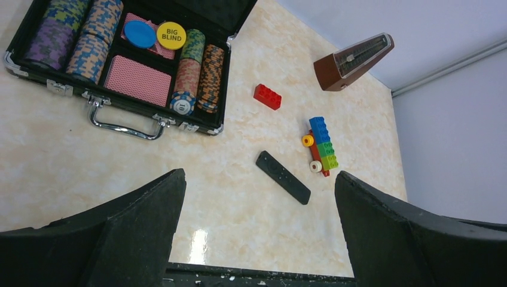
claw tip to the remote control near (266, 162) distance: 37.9 centimeters
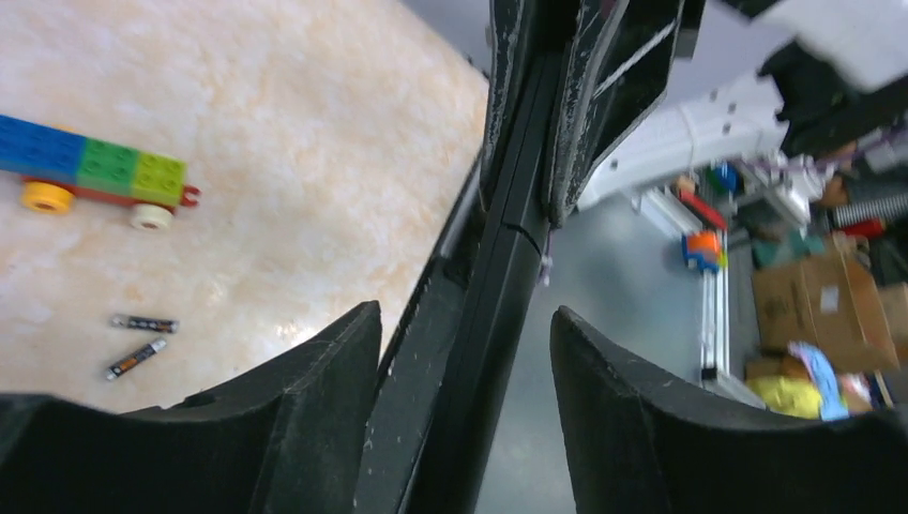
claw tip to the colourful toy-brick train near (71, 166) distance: 33.2 centimeters
